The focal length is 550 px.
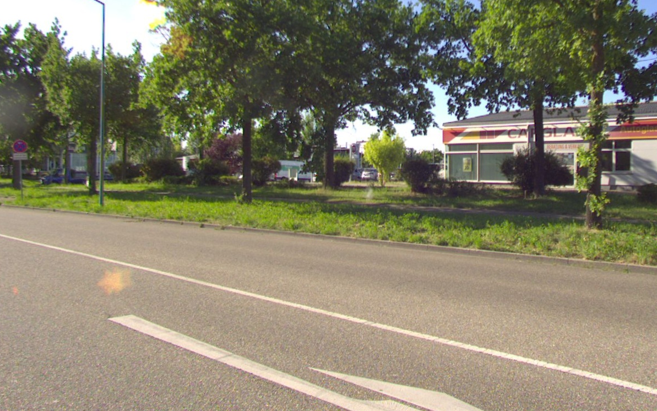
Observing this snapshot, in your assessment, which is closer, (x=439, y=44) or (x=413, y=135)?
(x=439, y=44)

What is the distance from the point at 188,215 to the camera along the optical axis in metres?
18.5

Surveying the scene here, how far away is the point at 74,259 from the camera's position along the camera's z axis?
34.2 feet

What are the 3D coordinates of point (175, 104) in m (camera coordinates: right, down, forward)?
(-5.78, -3.76, 21.42)

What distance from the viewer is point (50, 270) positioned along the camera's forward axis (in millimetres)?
9081

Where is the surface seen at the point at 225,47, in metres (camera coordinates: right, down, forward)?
(-3.14, -4.76, 17.01)

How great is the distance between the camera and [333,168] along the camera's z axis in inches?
1169

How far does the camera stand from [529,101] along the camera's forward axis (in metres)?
17.6

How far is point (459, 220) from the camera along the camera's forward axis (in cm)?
1527

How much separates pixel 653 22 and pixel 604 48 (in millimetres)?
1319

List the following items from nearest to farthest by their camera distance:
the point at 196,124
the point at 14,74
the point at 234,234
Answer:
the point at 234,234
the point at 196,124
the point at 14,74

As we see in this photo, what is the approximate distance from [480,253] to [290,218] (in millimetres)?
6903

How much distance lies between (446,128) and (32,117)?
26.8m

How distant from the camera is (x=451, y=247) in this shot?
450 inches

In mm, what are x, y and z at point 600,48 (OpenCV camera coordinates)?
(5805, -3230, 11001)

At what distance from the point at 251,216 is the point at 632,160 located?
2185 centimetres

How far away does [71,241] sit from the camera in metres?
13.3

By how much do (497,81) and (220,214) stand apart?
36.8 feet

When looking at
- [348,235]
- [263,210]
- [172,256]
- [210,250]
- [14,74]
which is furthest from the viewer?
[14,74]

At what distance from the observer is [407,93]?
31091mm

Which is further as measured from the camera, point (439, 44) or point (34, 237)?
point (439, 44)

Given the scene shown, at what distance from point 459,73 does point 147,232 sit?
11992 mm

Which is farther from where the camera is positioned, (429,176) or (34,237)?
(429,176)
